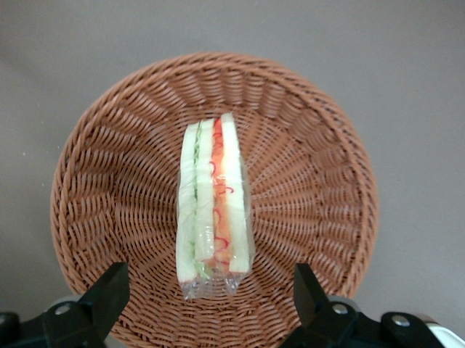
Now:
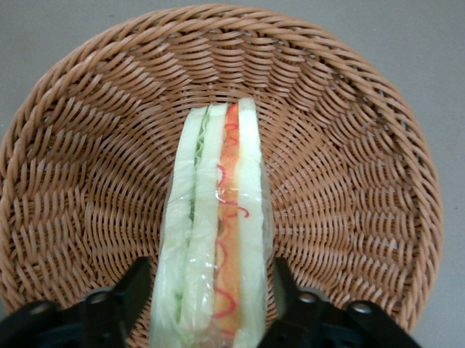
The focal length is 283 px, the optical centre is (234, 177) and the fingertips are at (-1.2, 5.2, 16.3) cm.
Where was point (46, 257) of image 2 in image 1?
[91, 245]
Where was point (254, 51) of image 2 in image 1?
[228, 80]
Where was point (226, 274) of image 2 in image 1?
[221, 227]
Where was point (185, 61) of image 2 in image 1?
[180, 92]
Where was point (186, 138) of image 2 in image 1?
[186, 146]
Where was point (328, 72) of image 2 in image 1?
[282, 90]
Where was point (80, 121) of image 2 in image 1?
[108, 142]
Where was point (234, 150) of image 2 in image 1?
[220, 150]
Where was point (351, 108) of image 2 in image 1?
[302, 113]
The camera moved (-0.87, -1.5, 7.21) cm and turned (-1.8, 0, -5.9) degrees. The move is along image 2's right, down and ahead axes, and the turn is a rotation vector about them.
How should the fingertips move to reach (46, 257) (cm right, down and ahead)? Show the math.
Match in image 1: (91, 245)
Lens distortion: small
With the camera's turn undone = (91, 245) rotated by (1.8, 0, 5.9) degrees = (86, 221)
Disparity in x = 86 - 46 = 40 px
Pixels from centre = 86 - 234 = -148 px
Depth = (focal length * move right - pixels from centre * move ahead) / disparity = (283 * (-0.87) - (-148) * 7.21) / 40 = (-246.21 - (-1067.08)) / 40 = 820.87 / 40 = 20.5 cm
Right of the camera = (x - centre x) * depth / focal length = (46 - 234) * 20.5 / 283 = -13.6 cm
Down from the camera = (y - centre y) * depth / focal length = (257 - 177) * 20.5 / 283 = 5.8 cm
Offset = (right, down, depth) - fingertips = (-13.6, 5.8, 20.5) - (-1.2, 5.2, 16.3) = (-12.4, 0.6, 4.2) cm
If I closed now, would that point be between the fingertips? no
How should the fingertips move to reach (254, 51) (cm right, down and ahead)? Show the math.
Match in image 1: (228, 80)
Lens distortion: small
With the camera's turn undone = (228, 80) rotated by (1.8, 0, 5.9) degrees = (239, 70)
Disparity in y = 70 - 51 = 19 px
Pixels from centre = 70 - 177 = -107 px
Depth = (focal length * move down - pixels from centre * move ahead) / disparity = (283 * (-1.5) - (-107) * 7.21) / 19 = (-424.5 - (-771.47)) / 19 = 346.97 / 19 = 18.3 cm
Right of the camera = (x - centre x) * depth / focal length = (254 - 234) * 18.3 / 283 = 1.3 cm
Down from the camera = (y - centre y) * depth / focal length = (51 - 177) * 18.3 / 283 = -8.1 cm
Offset = (right, down, depth) - fingertips = (1.3, -8.1, 18.3) - (-1.2, 5.2, 16.3) = (2.5, -13.3, 2.0) cm
If I closed now, would that point be between the fingertips? no
